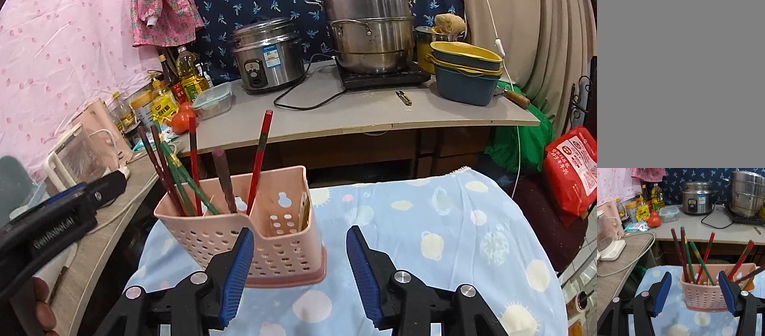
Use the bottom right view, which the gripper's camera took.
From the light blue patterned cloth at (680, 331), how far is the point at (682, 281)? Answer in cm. 16.7 centimetres
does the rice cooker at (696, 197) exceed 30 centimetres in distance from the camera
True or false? True
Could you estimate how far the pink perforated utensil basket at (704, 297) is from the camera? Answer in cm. 23.3 centimetres
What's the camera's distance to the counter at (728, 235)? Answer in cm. 53.5 centimetres
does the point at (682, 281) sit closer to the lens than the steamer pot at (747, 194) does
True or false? True
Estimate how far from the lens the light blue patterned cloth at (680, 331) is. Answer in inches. 9.6 inches
